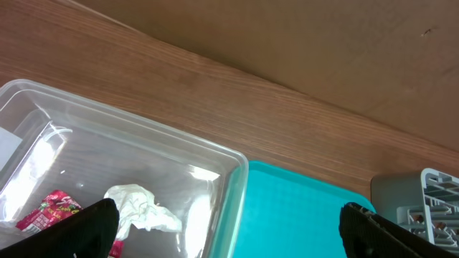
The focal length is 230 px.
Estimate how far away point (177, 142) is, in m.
0.341
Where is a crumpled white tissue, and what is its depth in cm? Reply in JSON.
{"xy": [143, 208], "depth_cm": 31.8}
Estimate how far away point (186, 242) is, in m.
0.352
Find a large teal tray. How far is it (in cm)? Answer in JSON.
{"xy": [301, 214], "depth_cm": 42.3}
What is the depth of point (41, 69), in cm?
39.8
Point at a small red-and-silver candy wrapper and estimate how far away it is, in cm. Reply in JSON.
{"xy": [52, 212], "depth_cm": 30.0}
